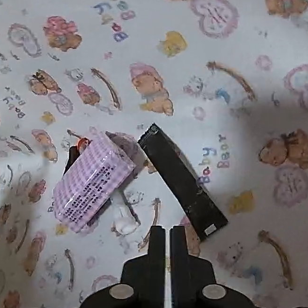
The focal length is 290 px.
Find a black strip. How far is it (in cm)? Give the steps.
Location: (183, 187)
Endpoints: (169, 188), (194, 171)
Size in pixels = √((194 − 169)² + (188 − 171)²) = 30 px
Physical size ≈ 2.2 cm
Depth = focal length × physical size ÷ size in pixels = 290 × 2.2 ÷ 30 = 21.3 cm
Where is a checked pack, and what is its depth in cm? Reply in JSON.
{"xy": [91, 187], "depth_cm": 21.2}
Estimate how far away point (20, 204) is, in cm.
31.6
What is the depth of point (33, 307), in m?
0.22
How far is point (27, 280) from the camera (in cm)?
24.4
